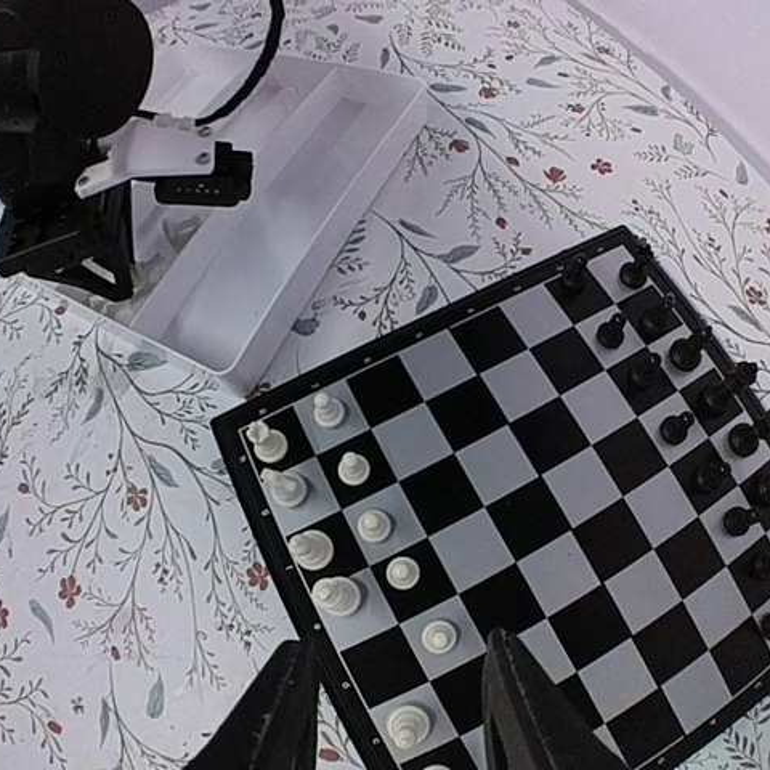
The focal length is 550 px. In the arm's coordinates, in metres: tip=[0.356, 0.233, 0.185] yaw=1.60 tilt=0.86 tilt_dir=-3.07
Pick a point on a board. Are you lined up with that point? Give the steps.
Board: pixel (560, 528)
Where the gripper would land if lowered straight down: (416, 631)
Offset right in the image ≈ 0.072 m
Offset up in the image ≈ 0.046 m
Image right, in the arm's axes = (cos(yaw), sin(yaw)) = (cos(1.60), sin(1.60)) = (-0.029, 1.000)
Image up, in the arm's axes = (-sin(yaw), cos(yaw)) = (-1.000, -0.029)
Move = offset right × image right + offset up × image up = 0.072 × (-0.029, 1.000) + 0.046 × (-1.000, -0.029) = (-0.048, 0.071) m
Goal = tip + move = (0.356, 0.233) + (-0.048, 0.071) = (0.308, 0.304) m
Distance to move = √((-0.048)² + 0.071²) = 0.086 m
Lined up (within 0.02 m)? 0.086 ≥ 0.02, so no
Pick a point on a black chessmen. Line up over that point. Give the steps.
Black chessmen: pixel (746, 437)
Where the gripper would land if lowered straight down: (416, 631)
Offset right in the image ≈ 0.181 m
Offset up in the image ≈ 0.081 m
Image right, in the arm's axes = (cos(yaw), sin(yaw)) = (cos(1.60), sin(1.60)) = (-0.029, 1.000)
Image up, in the arm's axes = (-sin(yaw), cos(yaw)) = (-1.000, -0.029)
Move = offset right × image right + offset up × image up = 0.181 × (-0.029, 1.000) + 0.081 × (-1.000, -0.029) = (-0.086, 0.179) m
Goal = tip + move = (0.356, 0.233) + (-0.086, 0.179) = (0.270, 0.412) m
Distance to move = √((-0.086)² + 0.179²) = 0.199 m
Lined up before moving (within 0.02 m)? 0.199 ≥ 0.02, so no
